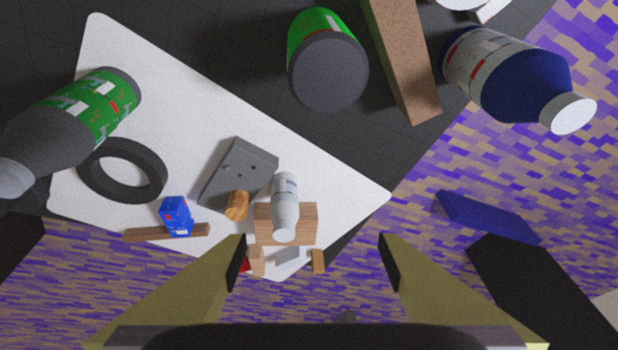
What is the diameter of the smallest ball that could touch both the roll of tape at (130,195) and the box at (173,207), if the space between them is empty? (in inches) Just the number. 0.6
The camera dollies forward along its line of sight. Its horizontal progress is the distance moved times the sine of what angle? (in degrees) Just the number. 40
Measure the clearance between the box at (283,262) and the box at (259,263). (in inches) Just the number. 1.0
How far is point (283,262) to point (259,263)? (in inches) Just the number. 1.9
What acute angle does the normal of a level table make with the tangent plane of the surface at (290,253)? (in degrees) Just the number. 0
